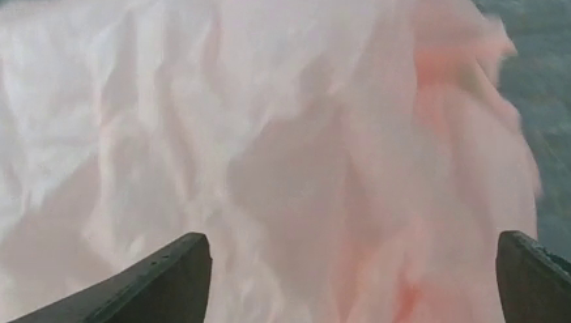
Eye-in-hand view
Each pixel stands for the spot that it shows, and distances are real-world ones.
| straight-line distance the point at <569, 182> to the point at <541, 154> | 1.1 inches. |
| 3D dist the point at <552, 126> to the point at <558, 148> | 0.7 inches. |
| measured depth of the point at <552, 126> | 15.4 inches. |
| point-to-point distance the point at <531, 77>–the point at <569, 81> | 1.1 inches. |
